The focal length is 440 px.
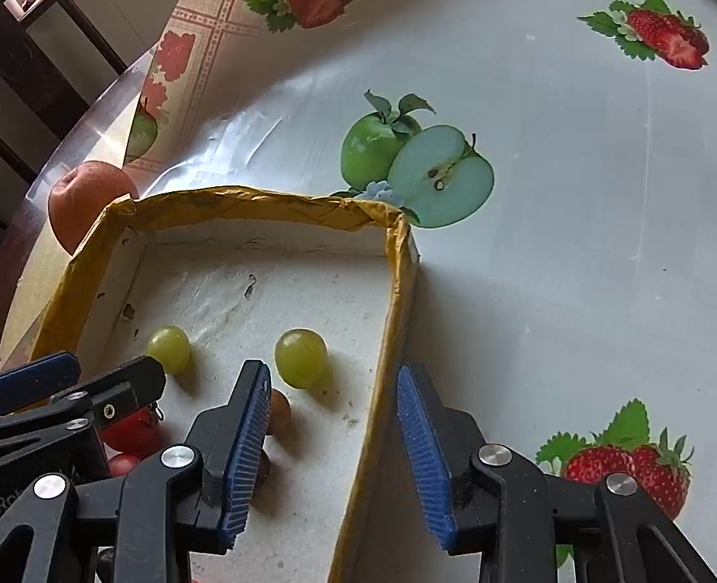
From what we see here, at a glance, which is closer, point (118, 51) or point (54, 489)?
point (54, 489)

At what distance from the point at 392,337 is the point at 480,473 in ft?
0.276

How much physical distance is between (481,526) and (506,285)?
14.1 cm

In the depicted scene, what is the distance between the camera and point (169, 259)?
0.832 feet

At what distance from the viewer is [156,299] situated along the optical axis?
24.4 centimetres

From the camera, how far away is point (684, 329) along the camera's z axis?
0.159m

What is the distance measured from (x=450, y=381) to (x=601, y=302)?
0.078 metres

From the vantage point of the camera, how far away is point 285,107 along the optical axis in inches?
10.72

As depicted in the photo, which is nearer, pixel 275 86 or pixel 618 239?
pixel 618 239

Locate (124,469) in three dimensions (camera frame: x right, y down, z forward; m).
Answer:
(-0.109, 0.087, 0.175)

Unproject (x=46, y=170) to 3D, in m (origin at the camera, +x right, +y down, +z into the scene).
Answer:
(-0.414, -0.155, 0.459)

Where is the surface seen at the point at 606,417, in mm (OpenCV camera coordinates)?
(104, 54, 158)

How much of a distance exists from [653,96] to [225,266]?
265mm

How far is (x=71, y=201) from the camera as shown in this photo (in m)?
0.238

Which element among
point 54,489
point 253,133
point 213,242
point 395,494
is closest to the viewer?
point 54,489

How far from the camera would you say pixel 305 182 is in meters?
0.253

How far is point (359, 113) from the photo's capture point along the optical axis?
9.82 inches

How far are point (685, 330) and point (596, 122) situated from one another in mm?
116

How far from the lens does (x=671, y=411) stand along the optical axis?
0.149 metres

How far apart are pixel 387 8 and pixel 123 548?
0.320 m

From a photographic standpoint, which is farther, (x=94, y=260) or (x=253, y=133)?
(x=253, y=133)

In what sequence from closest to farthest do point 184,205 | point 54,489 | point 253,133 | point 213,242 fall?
point 54,489
point 184,205
point 213,242
point 253,133

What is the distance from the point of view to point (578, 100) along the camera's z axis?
0.663 feet
